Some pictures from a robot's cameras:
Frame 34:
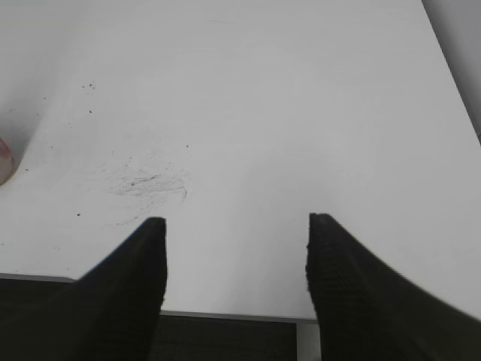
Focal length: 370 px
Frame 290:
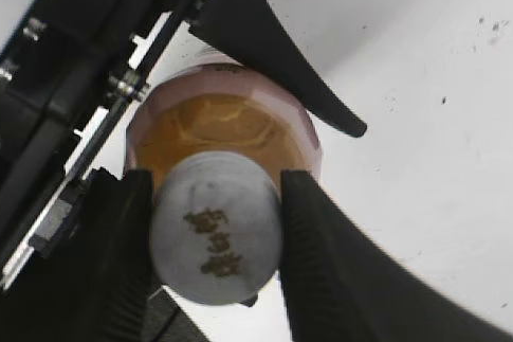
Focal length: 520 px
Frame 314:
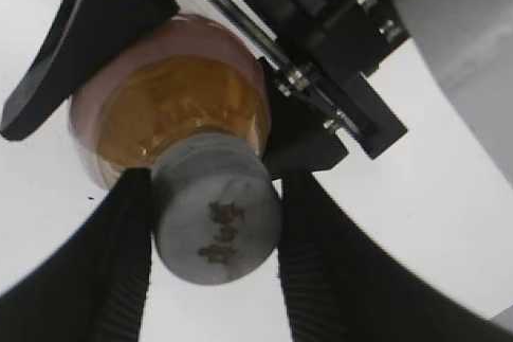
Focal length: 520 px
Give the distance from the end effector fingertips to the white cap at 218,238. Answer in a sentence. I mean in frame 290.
The gap is 18 mm.
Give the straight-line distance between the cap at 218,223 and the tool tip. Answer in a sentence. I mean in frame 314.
Distance is 17 mm.
